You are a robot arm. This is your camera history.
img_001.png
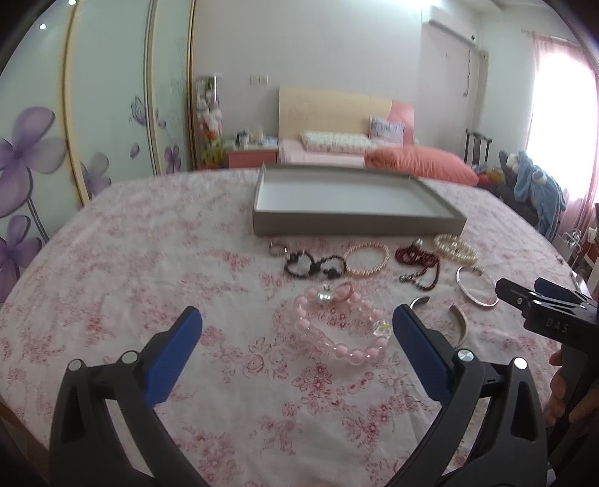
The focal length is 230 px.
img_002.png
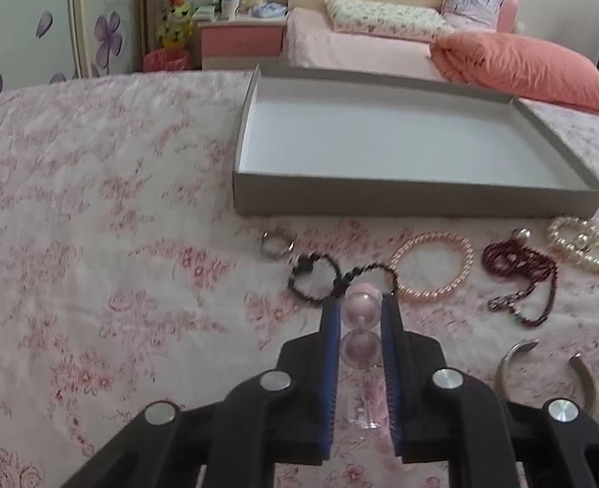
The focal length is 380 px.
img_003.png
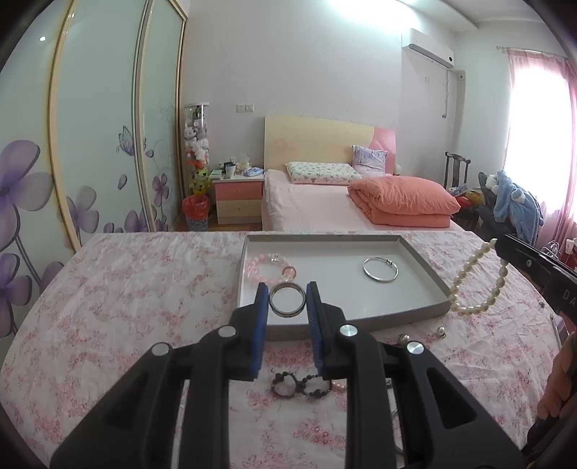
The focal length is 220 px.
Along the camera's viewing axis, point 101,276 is 12.1 in out.
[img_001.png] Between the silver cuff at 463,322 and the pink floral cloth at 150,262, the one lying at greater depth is the pink floral cloth.
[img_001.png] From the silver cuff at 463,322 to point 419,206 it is 10.7 in.
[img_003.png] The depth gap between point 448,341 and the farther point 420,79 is 65.7 in.
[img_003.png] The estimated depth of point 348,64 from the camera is 70.8 in.
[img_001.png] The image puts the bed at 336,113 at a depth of 79.8 in.
